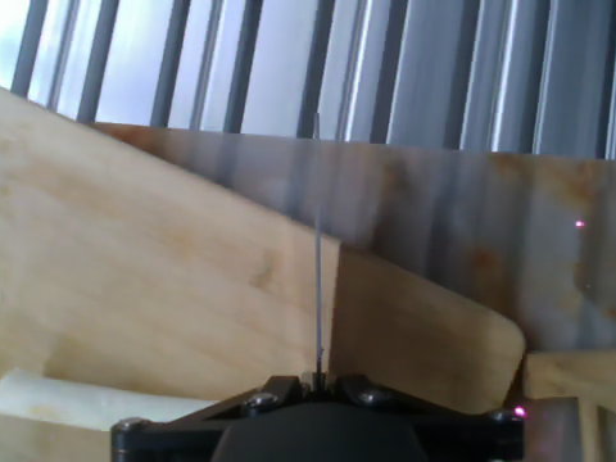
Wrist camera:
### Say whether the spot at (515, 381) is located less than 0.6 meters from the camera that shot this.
Yep

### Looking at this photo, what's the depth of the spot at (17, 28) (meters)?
I'd estimate 0.334 meters.

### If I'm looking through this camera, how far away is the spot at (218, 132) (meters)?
It's 0.320 meters away.

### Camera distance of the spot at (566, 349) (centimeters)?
Roughly 29.4 centimeters.

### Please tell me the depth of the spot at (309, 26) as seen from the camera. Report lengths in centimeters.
About 32.3 centimeters from the camera.

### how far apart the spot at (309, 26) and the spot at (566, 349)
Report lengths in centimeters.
Roughly 22.1 centimeters in a straight line.

